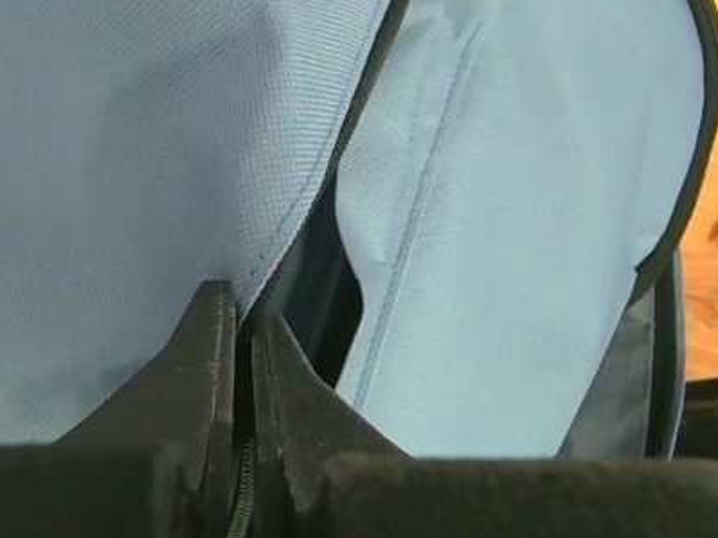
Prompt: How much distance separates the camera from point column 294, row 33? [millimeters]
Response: It's about 140mm away.

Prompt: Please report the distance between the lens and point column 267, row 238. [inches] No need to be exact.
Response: Maybe 5in.

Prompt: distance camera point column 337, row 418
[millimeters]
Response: It's about 91mm away.

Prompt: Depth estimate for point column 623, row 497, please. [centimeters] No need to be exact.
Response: Roughly 4cm.

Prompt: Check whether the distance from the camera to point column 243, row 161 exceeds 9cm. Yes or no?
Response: Yes

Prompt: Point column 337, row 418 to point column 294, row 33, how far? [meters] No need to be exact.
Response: It's about 0.08m.

